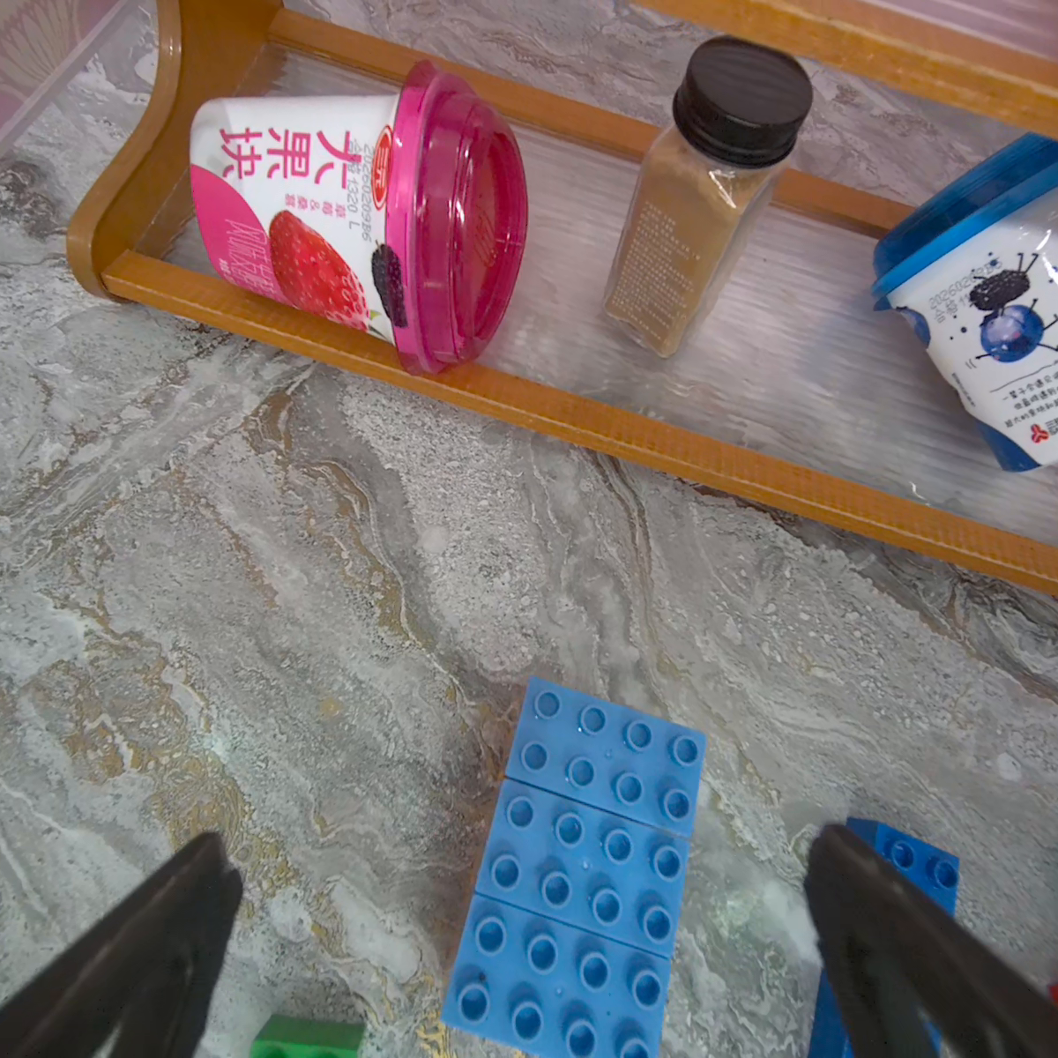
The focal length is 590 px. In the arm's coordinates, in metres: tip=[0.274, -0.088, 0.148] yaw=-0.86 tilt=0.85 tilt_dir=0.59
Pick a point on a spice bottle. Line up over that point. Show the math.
Spice bottle: at (715, 163)
Spot straight below the gripper: (474, 806)
Offset right in the image ≈ 0.068 m
Offset up in the image ≈ 0.187 m
Image right, in the arm's axes = (cos(yaw), sin(yaw)) = (cos(-0.86), sin(-0.86)) = (0.652, -0.758)
Image up, in the arm's axes = (-sin(yaw), cos(yaw)) = (0.758, 0.652)
Move = offset right × image right + offset up × image up = 0.068 × (0.652, -0.758) + 0.187 × (0.758, 0.652) = (0.186, 0.070) m
Goal = tip + move = (0.274, -0.088) + (0.186, 0.070) = (0.460, -0.018) m
Distance to move = √(0.186² + 0.070²) = 0.199 m
Already lined up (within 0.02 m)? 0.199 ≥ 0.02, so no
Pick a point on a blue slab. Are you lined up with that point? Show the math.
Blue slab: at (603, 755)
Spot straight below the gripper: (474, 806)
Offset right in the image ≈ 0.040 m
Offset up in the image ≈ 0.016 m
Image right, in the arm's axes = (cos(yaw), sin(yaw)) = (cos(-0.86), sin(-0.86)) = (0.652, -0.758)
Image up, in the arm's axes = (-sin(yaw), cos(yaw)) = (0.758, 0.652)
Move = offset right × image right + offset up × image up = 0.040 × (0.652, -0.758) + 0.016 × (0.758, 0.652) = (0.038, -0.020) m
Goal = tip + move = (0.274, -0.088) + (0.038, -0.020) = (0.312, -0.108) m
Distance to move = √(0.038² + (-0.020)²) = 0.043 m
Lined up (within 0.02 m)? 0.043 ≥ 0.02, so no
